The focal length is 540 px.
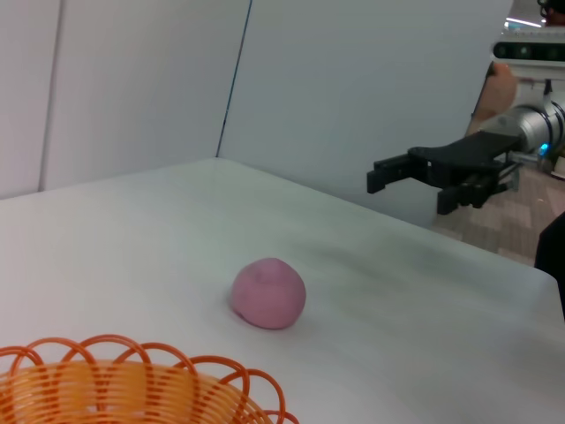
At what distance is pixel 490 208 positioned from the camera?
4204 mm

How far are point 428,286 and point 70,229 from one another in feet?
1.276

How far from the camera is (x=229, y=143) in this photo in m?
0.942

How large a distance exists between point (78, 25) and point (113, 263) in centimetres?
26.8

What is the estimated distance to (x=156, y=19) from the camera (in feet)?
2.245

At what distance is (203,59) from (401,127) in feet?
1.056

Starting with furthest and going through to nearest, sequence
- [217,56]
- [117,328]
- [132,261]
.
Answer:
[217,56], [132,261], [117,328]

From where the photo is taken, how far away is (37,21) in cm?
52.8

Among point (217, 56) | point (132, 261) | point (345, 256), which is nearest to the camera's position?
point (132, 261)

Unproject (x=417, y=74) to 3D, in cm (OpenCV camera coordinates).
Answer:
(21.3, -21.3, 82.2)

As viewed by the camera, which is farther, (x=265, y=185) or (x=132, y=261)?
(x=265, y=185)

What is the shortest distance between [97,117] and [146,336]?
0.348 metres

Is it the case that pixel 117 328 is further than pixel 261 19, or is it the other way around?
pixel 261 19

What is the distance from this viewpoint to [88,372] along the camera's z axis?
29.9cm

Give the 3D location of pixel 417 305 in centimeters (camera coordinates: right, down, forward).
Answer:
(14.5, 9.4, 55.8)

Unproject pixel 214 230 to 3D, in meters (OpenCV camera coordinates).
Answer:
(-0.070, 0.019, 0.613)

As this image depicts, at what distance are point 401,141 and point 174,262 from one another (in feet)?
1.565

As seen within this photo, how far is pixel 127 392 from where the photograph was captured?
0.301 m

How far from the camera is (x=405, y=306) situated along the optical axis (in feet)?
1.801

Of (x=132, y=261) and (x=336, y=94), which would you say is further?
(x=336, y=94)

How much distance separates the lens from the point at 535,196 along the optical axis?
5059 mm

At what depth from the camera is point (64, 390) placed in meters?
0.291

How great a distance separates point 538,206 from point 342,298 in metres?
4.716
